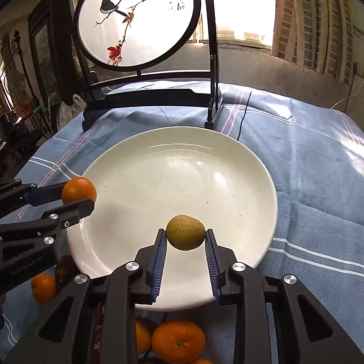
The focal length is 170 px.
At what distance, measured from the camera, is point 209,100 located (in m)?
0.327

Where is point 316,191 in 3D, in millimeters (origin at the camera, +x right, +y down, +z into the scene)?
(201, 11, 200)

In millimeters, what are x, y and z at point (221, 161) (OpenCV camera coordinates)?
(57, -29, 241)

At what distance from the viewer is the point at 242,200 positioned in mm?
198

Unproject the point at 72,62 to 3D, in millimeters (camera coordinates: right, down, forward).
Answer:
(-932, -1028, 980)

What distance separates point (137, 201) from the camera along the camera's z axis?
21.9 cm

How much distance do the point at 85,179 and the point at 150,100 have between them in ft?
0.927

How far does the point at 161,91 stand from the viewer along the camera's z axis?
1.139ft

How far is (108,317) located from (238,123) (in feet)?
1.196

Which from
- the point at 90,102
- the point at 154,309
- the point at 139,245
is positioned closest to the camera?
the point at 154,309

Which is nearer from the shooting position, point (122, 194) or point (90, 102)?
point (122, 194)

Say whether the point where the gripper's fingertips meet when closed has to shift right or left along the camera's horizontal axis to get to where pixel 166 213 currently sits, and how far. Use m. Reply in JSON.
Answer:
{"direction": "left", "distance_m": 0.022}

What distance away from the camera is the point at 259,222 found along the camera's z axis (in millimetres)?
162

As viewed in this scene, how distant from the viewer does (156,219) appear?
0.198 m

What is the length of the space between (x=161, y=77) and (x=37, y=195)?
31.7cm

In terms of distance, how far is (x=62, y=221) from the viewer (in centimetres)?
10.8

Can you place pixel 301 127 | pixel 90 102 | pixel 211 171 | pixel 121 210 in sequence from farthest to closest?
pixel 90 102, pixel 301 127, pixel 211 171, pixel 121 210

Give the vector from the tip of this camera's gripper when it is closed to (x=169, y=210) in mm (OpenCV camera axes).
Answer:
(-19, -9, 78)

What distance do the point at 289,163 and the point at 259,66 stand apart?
2.664 feet

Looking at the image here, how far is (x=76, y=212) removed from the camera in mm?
125

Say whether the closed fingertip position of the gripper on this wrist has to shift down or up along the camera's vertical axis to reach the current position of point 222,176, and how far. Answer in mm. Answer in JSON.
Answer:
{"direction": "up", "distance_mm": 50}

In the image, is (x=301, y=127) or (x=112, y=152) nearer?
(x=112, y=152)

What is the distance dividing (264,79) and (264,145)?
2.553ft

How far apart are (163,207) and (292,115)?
1.278ft

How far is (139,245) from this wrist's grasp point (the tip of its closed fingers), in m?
0.078

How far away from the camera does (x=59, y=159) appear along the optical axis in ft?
1.060

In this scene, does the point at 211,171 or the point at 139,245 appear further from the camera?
the point at 211,171
